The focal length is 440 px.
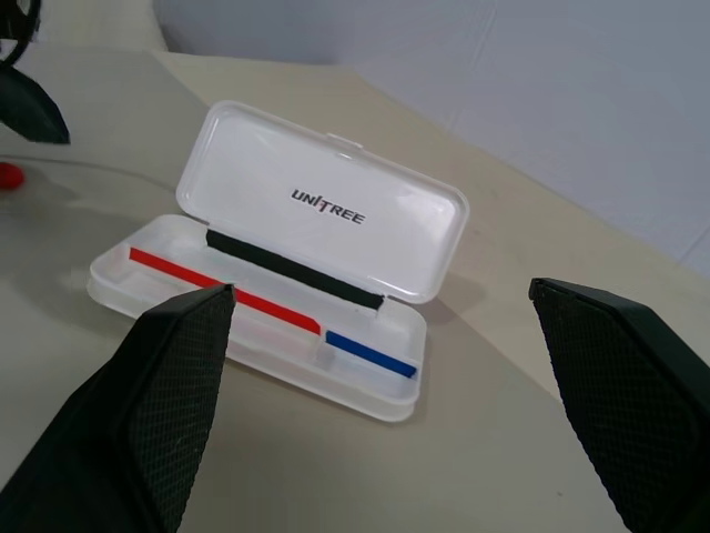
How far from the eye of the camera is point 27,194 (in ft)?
1.01

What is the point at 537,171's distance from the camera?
672 mm

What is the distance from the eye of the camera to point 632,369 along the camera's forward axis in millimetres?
67

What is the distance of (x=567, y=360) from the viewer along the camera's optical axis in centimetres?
8.5

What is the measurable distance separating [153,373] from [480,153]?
2.340 feet

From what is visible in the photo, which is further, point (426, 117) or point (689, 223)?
point (426, 117)

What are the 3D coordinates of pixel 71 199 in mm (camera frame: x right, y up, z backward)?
(-204, 49, -318)

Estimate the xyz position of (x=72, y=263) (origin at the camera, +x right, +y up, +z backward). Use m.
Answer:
(-0.172, 0.001, -0.270)

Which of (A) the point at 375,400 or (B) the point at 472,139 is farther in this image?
(B) the point at 472,139

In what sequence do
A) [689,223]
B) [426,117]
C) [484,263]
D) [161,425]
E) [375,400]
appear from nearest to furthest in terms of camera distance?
[161,425], [375,400], [484,263], [689,223], [426,117]

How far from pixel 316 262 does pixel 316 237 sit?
0.02 m

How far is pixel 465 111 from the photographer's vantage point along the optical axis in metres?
0.72

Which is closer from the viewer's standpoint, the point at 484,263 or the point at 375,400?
the point at 375,400

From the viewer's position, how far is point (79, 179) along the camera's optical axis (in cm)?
34.0

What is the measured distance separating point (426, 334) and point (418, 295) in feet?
0.11

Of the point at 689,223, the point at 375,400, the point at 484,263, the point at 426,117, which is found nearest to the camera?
the point at 375,400

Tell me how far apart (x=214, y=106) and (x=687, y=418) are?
28.7 cm

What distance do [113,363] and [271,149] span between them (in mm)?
236

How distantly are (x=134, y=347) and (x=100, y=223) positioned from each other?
0.28 meters

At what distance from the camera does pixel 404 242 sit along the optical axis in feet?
0.94

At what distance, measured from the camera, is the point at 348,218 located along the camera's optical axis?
0.930 ft

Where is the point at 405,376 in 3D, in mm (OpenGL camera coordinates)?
(33, -66, -259)

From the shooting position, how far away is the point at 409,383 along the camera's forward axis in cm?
24.9
